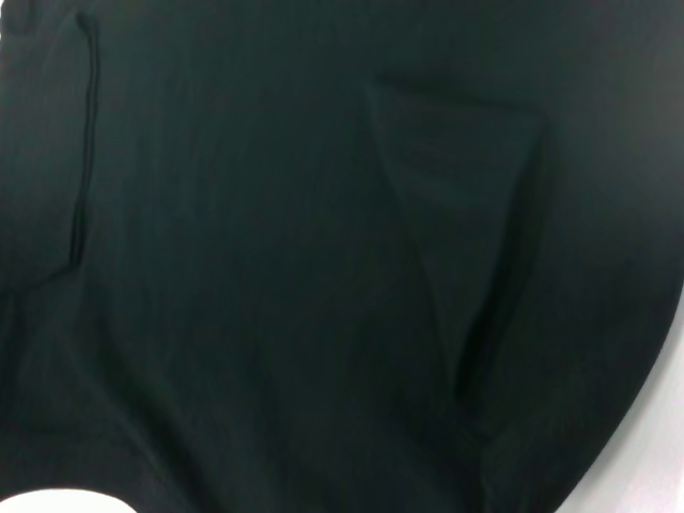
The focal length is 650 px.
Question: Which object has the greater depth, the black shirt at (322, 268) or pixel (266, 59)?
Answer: Pixel (266, 59).

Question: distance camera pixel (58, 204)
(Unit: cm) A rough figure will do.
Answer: 40 centimetres.

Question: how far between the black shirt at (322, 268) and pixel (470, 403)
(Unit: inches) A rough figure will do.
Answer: 3 inches.

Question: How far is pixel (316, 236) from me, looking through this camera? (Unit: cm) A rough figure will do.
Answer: 28 centimetres.

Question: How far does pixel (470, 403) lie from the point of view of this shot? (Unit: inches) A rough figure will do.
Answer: 9 inches.

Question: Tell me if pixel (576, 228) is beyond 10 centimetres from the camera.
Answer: Yes.

